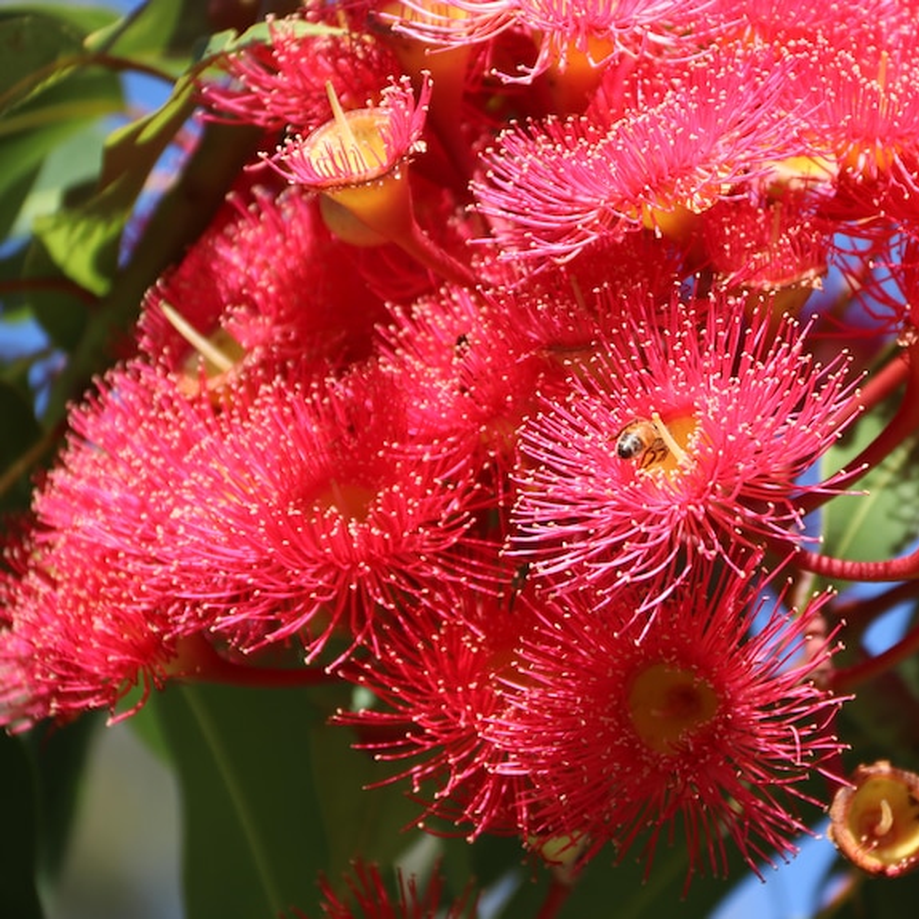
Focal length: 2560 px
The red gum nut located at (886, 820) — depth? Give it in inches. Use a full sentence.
From the look of it, the red gum nut located at (886, 820) is 16.0 in from the camera.
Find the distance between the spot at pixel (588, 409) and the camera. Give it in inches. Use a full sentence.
From the lens, the spot at pixel (588, 409) is about 15.5 in away.
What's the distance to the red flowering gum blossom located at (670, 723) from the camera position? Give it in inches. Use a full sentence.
Along the camera's viewing axis, the red flowering gum blossom located at (670, 723) is 15.8 in out.
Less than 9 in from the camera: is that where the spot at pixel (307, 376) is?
No
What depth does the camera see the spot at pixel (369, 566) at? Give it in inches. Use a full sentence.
The depth at the spot at pixel (369, 566) is 16.0 in.
